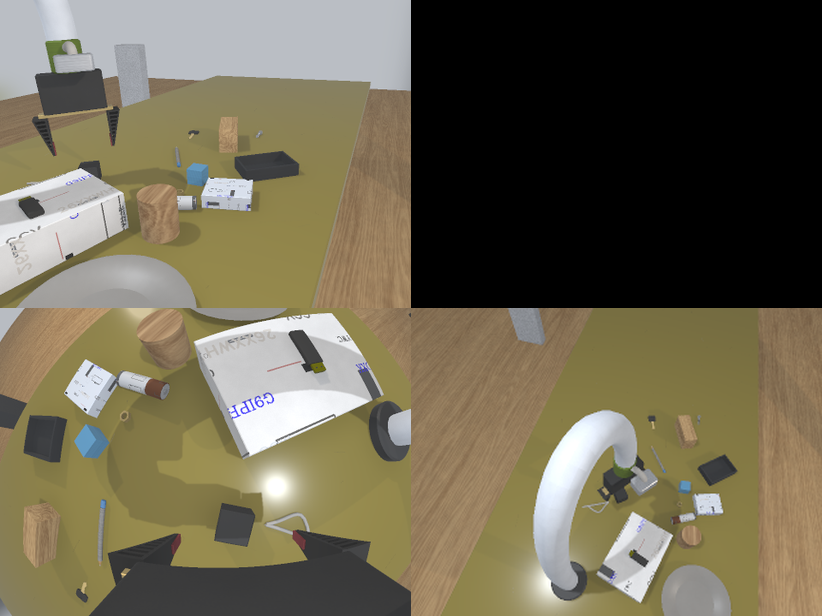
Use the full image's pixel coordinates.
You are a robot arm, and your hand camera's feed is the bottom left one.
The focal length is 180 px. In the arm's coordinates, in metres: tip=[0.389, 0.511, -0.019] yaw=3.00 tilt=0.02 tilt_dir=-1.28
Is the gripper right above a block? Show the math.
Block: at (235, 524)
Spot straight below the gripper: (235, 527)
Error right in the picture ~ 0.000 m
Error up in the picture ~ 0.003 m
Picture right, in the arm's axes = (cos(yaw), sin(yaw)) = (cos(3.00), sin(3.00)) = (-0.990, 0.141)
Picture up, in the arm's axes = (-sin(yaw), cos(yaw)) = (-0.141, -0.990)
Move = error right * picture right + error up * picture up = 0.000 * (-0.990, 0.141) + 0.003 * (-0.141, -0.990) = (0.000, -0.003) m
Goal = tip + move = (0.389, 0.511) + (0.000, -0.003) = (0.389, 0.508) m
Length of the move = sqrt(0.000**2 + (-0.003)**2) = 0.003 m
Lined up (within 0.02 m)? 0.003 < 0.02, so yes
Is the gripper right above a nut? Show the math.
Nut: at (128, 416)
Spot straight below the gripper: (235, 527)
Error right in the picture ~ -0.125 m
Error up in the picture ~ 0.119 m
Picture right, in the arm's axes = (cos(yaw), sin(yaw)) = (cos(3.00), sin(3.00)) = (-0.990, 0.141)
Picture up, in the arm's axes = (-sin(yaw), cos(yaw)) = (-0.141, -0.990)
Move = error right * picture right + error up * picture up = -0.125 * (-0.990, 0.141) + 0.119 * (-0.141, -0.990) = (0.107, -0.135) m
Goal = tip + move = (0.389, 0.511) + (0.107, -0.135) = (0.496, 0.376) m
Length of the move = sqrt(0.107**2 + (-0.135)**2) = 0.172 m
Lined up (within 0.02 m)? 0.172 >= 0.02, so no
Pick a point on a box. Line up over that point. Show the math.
Box: at (282, 379)
Spot straight below the gripper: (235, 527)
Error right in the picture ~ 0.043 m
Error up in the picture ~ 0.133 m
Picture right, in the arm's axes = (cos(yaw), sin(yaw)) = (cos(3.00), sin(3.00)) = (-0.990, 0.141)
Picture up, in the arm's axes = (-sin(yaw), cos(yaw)) = (-0.141, -0.990)
Move = error right * picture right + error up * picture up = 0.043 * (-0.990, 0.141) + 0.133 * (-0.141, -0.990) = (-0.061, -0.126) m
Goal = tip + move = (0.389, 0.511) + (-0.061, -0.126) = (0.328, 0.385) m
Length of the move = sqrt((-0.061)**2 + (-0.126)**2) = 0.140 m
Already lined up (within 0.02 m)? 0.140 >= 0.02, so no
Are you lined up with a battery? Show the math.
Battery: at (143, 384)
Spot straight below the gripper: (235, 527)
Error right in the picture ~ -0.101 m
Error up in the picture ~ 0.151 m
Picture right, in the arm's axes = (cos(yaw), sin(yaw)) = (cos(3.00), sin(3.00)) = (-0.990, 0.141)
Picture up, in the arm's axes = (-sin(yaw), cos(yaw)) = (-0.141, -0.990)
Move = error right * picture right + error up * picture up = -0.101 * (-0.990, 0.141) + 0.151 * (-0.141, -0.990) = (0.079, -0.164) m
Goal = tip + move = (0.389, 0.511) + (0.079, -0.164) = (0.468, 0.347) m
Length of the move = sqrt(0.079**2 + (-0.164)**2) = 0.182 m
Lined up (within 0.02 m)? 0.182 >= 0.02, so no
